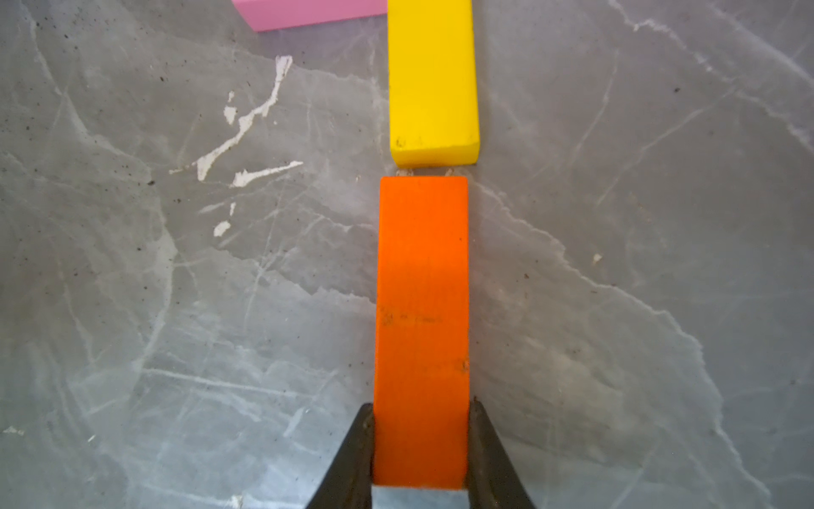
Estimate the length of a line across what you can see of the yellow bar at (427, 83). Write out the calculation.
Physical size ≈ 2.9 cm
Opposite edges: (388, 84), (477, 82)
Apparent size = √((477 − 388)² + (84 − 82)²) = 89 px
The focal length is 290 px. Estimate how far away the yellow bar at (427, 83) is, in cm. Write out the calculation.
Distance = focal length × physical size / apparent size = 290 × 2.9 / 89 = 9.4 cm
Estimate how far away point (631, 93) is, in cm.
10.4
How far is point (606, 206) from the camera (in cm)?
10.1
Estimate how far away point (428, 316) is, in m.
0.088
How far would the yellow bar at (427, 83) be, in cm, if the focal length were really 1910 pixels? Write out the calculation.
Distance = focal length × physical size / apparent size = 1910 × 2.9 / 89 = 62.2 cm
